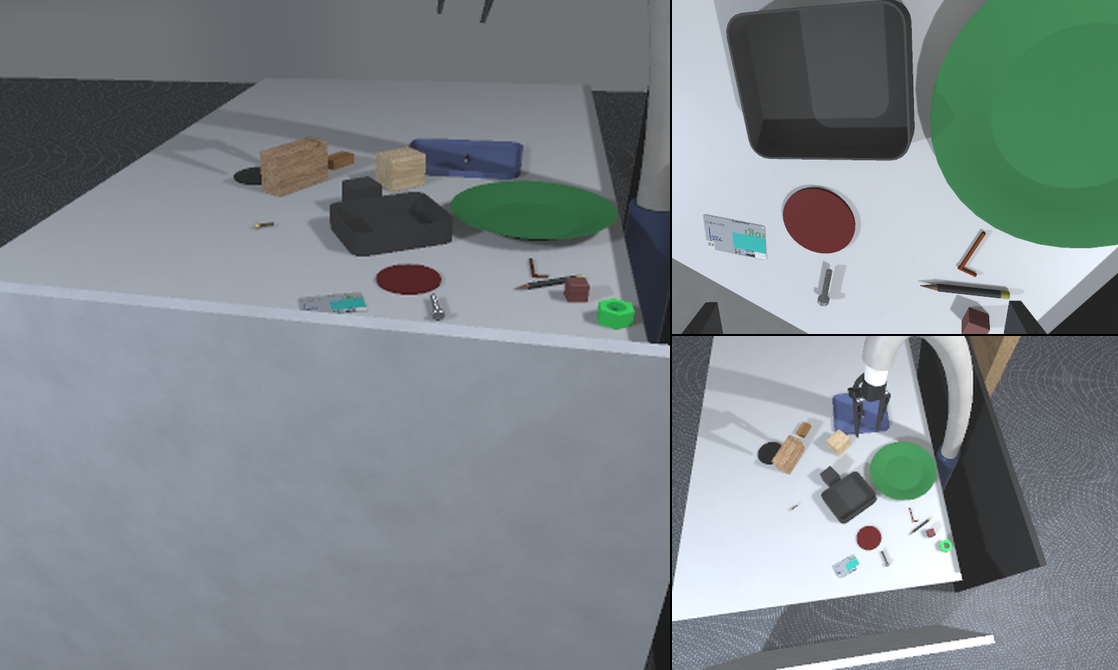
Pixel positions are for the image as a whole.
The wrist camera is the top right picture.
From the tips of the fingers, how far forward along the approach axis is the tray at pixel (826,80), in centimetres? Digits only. 32.3
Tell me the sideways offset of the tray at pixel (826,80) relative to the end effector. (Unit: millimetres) left by 36
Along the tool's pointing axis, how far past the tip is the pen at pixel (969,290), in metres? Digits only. 0.292
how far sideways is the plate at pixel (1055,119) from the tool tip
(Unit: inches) right by 6.9
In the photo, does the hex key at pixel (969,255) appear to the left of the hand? No.
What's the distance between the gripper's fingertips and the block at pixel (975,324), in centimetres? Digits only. 40.4
